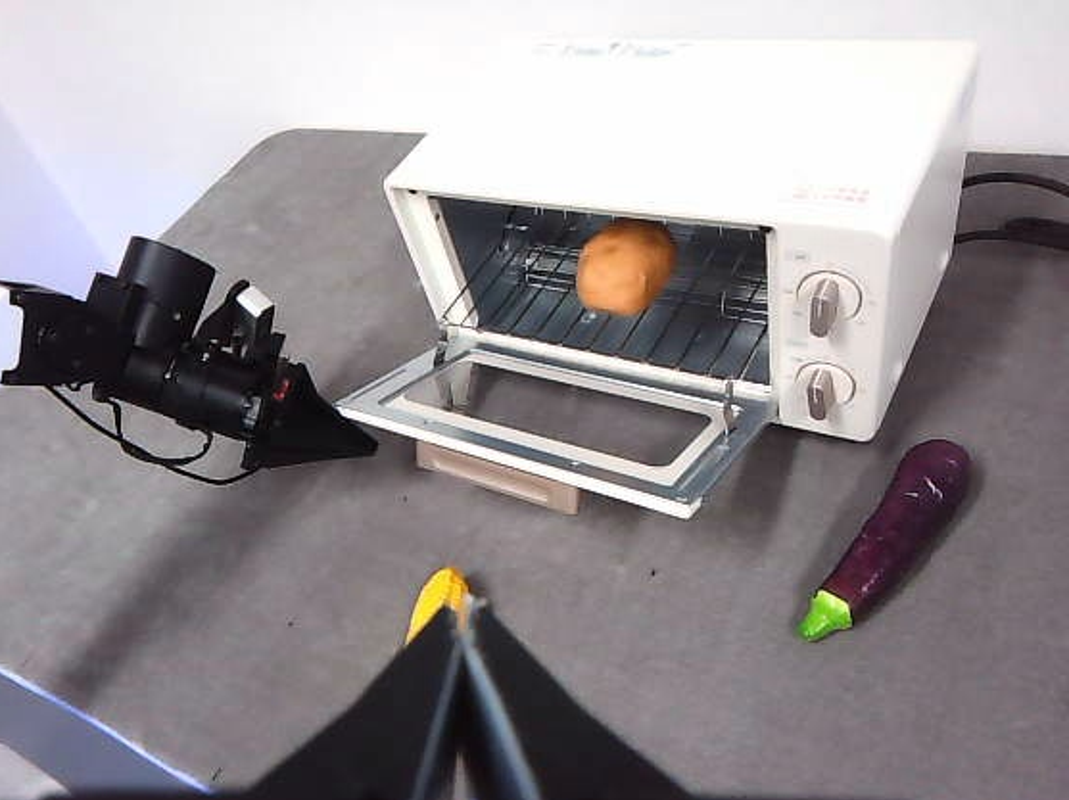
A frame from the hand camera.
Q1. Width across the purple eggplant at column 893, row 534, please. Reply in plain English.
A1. Close to 3.8 cm.

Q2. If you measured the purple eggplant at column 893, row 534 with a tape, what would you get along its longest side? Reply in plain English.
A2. I'd guess 15.2 cm.

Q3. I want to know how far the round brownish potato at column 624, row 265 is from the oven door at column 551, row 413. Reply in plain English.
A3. Somewhere around 16.1 cm.

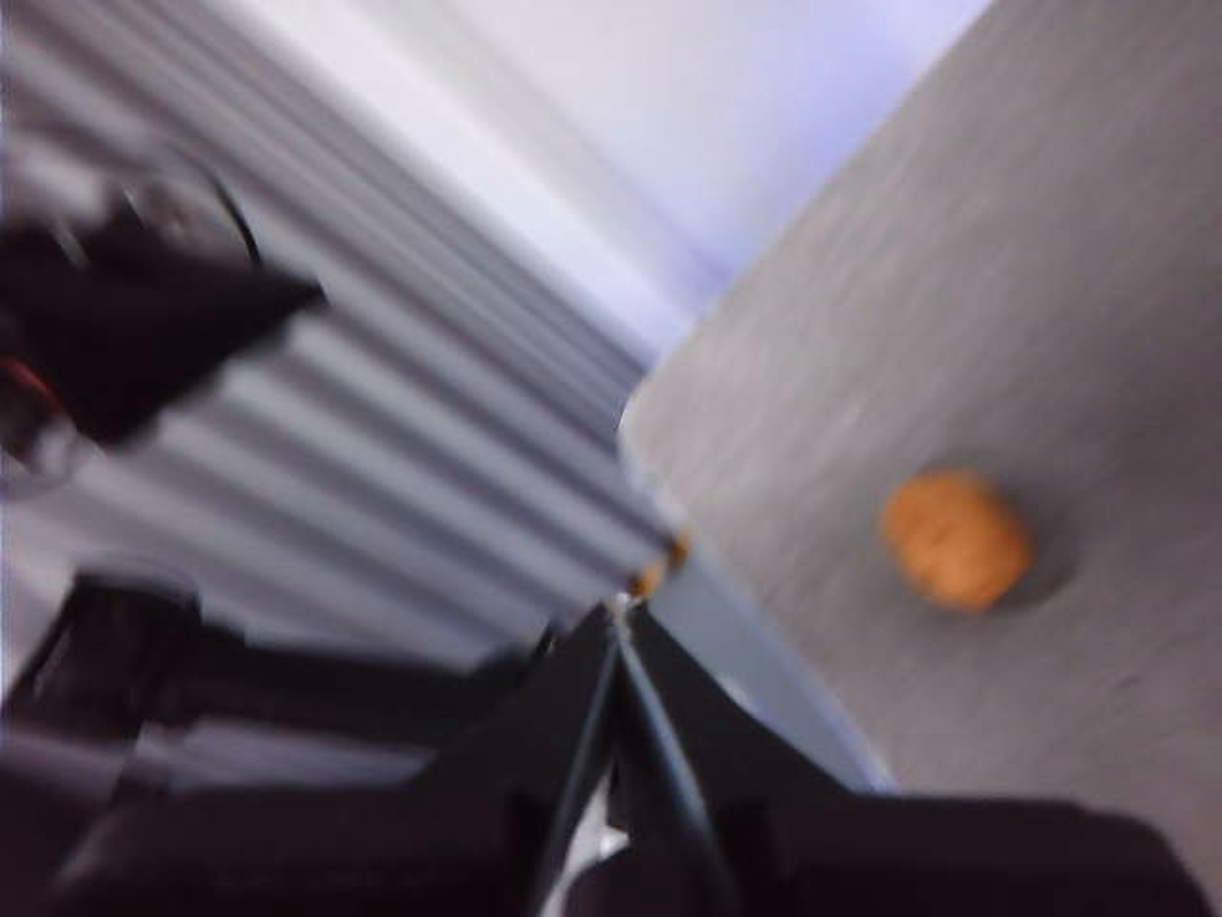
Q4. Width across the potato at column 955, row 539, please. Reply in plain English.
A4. Close to 8.0 cm.

